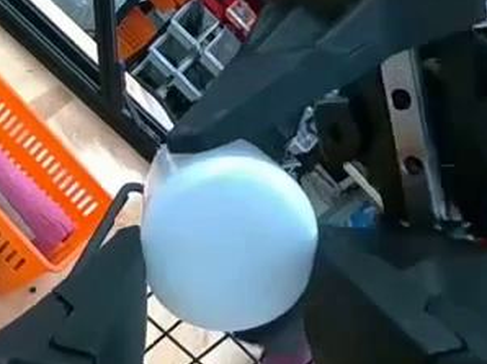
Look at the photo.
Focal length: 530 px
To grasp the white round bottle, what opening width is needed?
I'd say 3.1 centimetres.
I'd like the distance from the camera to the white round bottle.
Maybe 9.4 centimetres.
